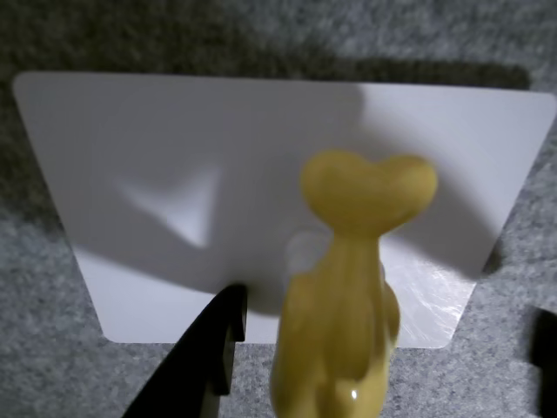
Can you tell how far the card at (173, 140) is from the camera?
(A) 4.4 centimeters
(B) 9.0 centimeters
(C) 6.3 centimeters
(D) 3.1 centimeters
B

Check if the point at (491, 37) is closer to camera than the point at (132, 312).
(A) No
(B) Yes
B

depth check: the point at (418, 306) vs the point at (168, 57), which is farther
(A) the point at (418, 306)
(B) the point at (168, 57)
A

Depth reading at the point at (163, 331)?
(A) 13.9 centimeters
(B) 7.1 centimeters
A

